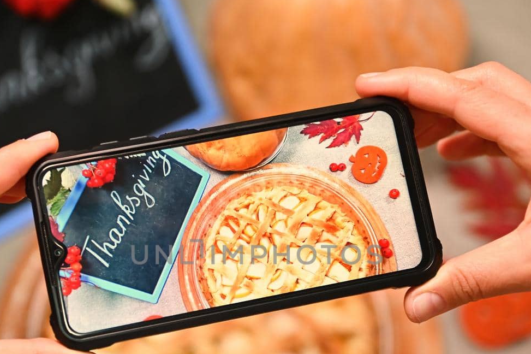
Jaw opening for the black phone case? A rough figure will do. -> about 8cm
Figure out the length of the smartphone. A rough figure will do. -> about 17cm
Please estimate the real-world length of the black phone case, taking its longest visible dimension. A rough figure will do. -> about 17cm
